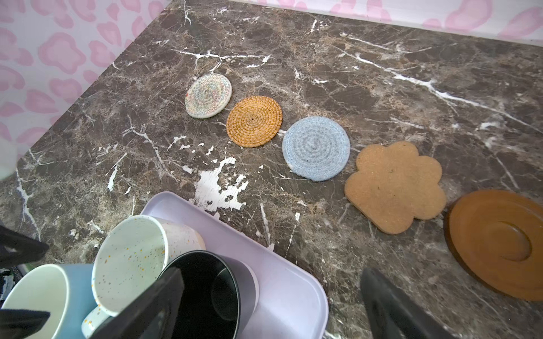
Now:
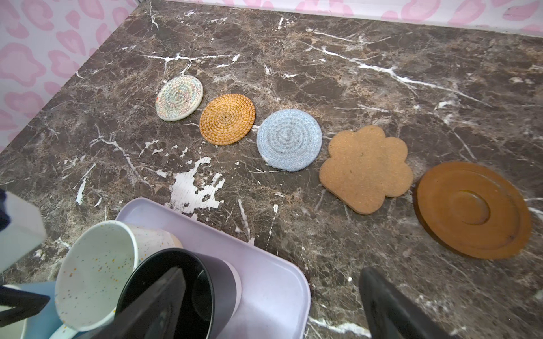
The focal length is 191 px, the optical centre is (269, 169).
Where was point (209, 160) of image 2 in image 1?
[233, 161]
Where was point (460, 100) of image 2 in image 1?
[506, 123]
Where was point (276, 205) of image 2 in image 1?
[298, 213]
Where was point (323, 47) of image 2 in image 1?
[357, 54]
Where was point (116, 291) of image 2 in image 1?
[143, 280]
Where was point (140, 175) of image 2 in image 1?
[167, 169]
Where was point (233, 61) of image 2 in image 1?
[263, 62]
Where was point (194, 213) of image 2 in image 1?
[217, 212]
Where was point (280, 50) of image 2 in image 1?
[311, 54]
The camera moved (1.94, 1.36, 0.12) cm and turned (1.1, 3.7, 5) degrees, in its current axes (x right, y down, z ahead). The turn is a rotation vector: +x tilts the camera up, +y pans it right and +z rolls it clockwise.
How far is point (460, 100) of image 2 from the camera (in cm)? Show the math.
Match in image 1: (506, 123)
Lens distortion: small
With the camera's turn undone = (506, 123) rotated by (-1.1, -3.7, -5) degrees = (472, 112)
Parallax in x = 472 − 460 = 12 px
Pixels from centre = 472 − 269 = 203 px
Depth = (focal length × move right − pixels from centre × move ahead) / parallax = (191 × 1.94 − 203 × 0.12) / 12 = (370.54 − 24.36) / 12 = 346.18 / 12 = 28.8 cm
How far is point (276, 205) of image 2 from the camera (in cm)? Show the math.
Match in image 1: (298, 213)
Lens distortion: small
With the camera's turn undone = (298, 213) rotated by (-1.1, -3.7, -5) degrees = (289, 214)
Parallax in x = 289 − 276 = 13 px
Pixels from centre = 289 − 269 = 20 px
Depth = (focal length × move right − pixels from centre × move ahead) / parallax = (191 × 1.94 − 20 × 0.12) / 13 = (370.54 − 2.4) / 13 = 368.14 / 13 = 28.3 cm
